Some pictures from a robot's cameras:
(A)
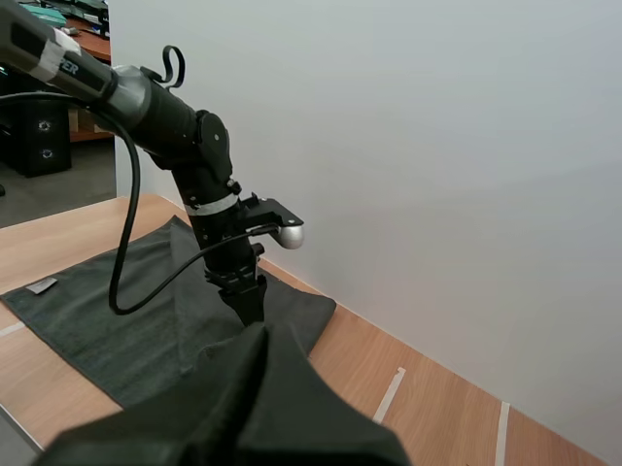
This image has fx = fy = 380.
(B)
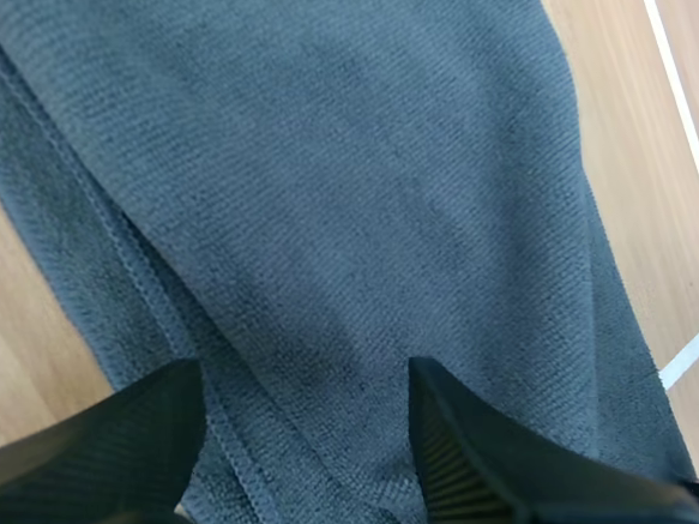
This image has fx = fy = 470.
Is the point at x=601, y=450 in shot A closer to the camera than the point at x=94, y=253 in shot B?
no

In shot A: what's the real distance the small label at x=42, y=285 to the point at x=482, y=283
25.3 inches

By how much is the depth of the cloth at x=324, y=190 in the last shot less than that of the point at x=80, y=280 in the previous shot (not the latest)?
16.9 inches

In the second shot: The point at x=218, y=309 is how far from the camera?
4.9 inches

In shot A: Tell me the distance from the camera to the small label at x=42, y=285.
21.3 inches

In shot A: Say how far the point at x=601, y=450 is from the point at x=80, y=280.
32.2 inches

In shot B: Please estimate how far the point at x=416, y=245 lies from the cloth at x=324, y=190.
1.5 inches

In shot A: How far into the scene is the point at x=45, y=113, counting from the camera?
73.6 inches

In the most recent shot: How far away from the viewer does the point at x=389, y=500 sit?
5.7 inches

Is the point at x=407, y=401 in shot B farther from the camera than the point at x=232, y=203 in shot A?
no

